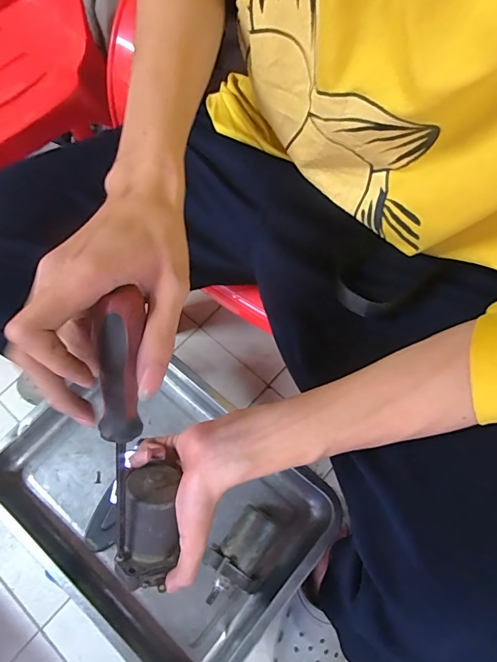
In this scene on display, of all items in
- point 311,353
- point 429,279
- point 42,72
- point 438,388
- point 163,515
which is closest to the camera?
point 438,388

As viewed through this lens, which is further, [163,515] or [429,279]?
[429,279]

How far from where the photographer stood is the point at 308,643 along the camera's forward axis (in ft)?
2.08

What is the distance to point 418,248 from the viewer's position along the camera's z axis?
1.098 feet

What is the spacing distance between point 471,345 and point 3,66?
2.751 feet

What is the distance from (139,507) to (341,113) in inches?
12.06

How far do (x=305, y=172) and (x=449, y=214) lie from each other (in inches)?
5.34

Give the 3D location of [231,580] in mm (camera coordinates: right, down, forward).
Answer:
(-19, 282, 450)

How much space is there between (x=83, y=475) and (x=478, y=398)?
482 millimetres

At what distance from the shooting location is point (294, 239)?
1.376 ft

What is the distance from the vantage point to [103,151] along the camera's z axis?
16.54 inches

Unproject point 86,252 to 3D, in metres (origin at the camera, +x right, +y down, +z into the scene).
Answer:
(-0.085, -0.040, 0.220)

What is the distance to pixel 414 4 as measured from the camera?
20.9 centimetres

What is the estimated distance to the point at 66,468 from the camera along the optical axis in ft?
1.80

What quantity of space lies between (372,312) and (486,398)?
0.383 ft

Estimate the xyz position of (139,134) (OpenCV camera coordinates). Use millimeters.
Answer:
(-72, -128, 286)

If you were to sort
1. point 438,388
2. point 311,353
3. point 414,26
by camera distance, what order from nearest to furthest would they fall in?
1. point 414,26
2. point 438,388
3. point 311,353

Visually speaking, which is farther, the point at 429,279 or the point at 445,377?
the point at 429,279

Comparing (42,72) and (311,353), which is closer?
(311,353)

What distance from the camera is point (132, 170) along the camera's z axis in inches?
10.90

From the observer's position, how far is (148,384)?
229 mm

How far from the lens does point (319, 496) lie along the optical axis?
0.53 meters

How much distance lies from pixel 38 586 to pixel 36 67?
3.061ft
